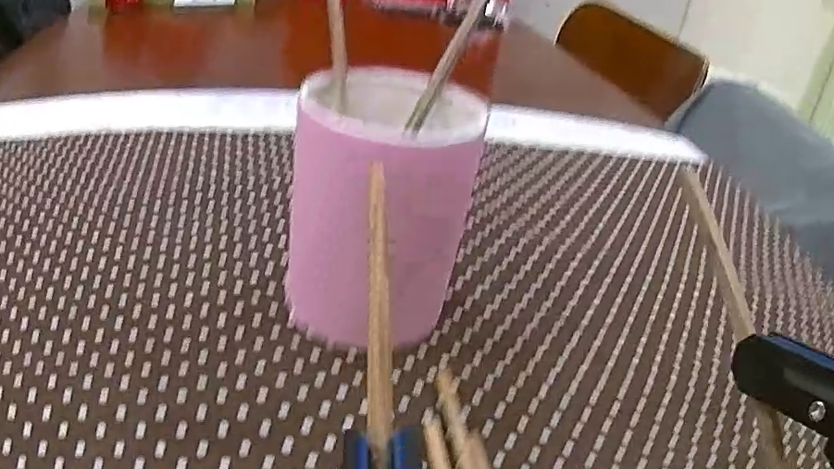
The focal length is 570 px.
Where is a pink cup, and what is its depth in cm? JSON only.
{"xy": [431, 166], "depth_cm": 21.2}
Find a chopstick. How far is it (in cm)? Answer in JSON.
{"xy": [431, 92], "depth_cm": 24.3}
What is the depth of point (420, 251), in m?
0.241
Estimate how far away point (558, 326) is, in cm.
30.5
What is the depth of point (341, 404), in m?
0.245
